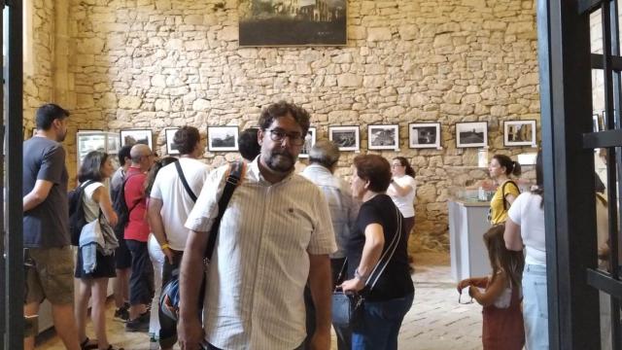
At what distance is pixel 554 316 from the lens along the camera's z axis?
1270 mm

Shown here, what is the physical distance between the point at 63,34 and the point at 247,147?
7378 mm

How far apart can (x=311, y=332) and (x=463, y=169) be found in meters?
6.52

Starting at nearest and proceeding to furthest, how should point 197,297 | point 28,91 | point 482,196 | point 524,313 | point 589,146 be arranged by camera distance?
point 589,146 < point 197,297 < point 524,313 < point 482,196 < point 28,91

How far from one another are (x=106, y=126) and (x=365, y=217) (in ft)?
24.6

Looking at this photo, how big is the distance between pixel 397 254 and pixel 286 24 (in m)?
6.90

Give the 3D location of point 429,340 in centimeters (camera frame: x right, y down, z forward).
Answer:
(100, 141, 416)

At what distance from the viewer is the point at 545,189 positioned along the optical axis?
1.31 m

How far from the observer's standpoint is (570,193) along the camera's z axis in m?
1.21

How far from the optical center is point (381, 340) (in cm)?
256

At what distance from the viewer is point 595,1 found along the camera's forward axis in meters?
1.12

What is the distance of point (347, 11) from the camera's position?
8766mm

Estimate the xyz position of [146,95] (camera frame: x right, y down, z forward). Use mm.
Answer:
(-2983, -1434, 8867)

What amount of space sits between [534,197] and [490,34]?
687 centimetres

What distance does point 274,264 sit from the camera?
1831mm

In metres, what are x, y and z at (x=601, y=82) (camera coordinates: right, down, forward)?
(1.65, -0.53, 2.79)

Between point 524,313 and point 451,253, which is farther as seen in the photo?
point 451,253

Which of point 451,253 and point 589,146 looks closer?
point 589,146

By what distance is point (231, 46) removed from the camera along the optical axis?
8.84 m

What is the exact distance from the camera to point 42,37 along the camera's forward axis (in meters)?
8.12

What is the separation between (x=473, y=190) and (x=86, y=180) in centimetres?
498

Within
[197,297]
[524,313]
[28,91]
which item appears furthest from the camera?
[28,91]

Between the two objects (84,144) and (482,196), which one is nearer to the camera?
(482,196)
